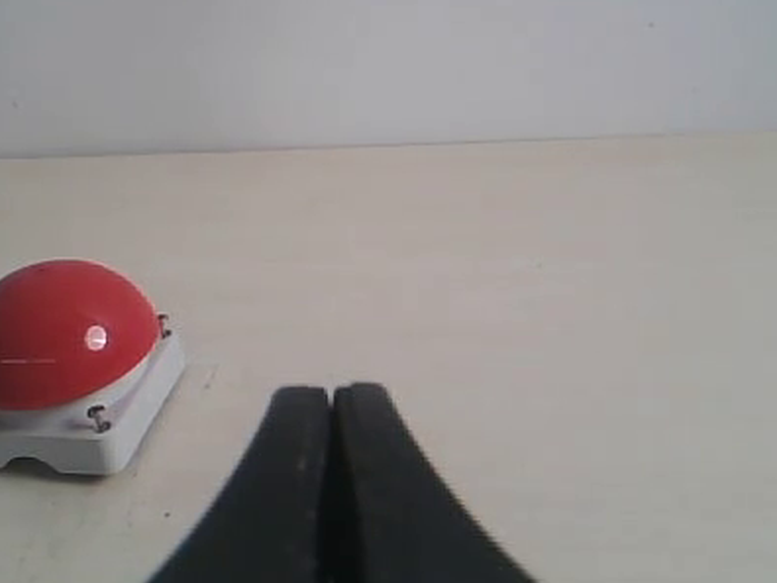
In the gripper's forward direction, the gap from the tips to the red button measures 258 mm.
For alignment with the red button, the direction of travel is left.
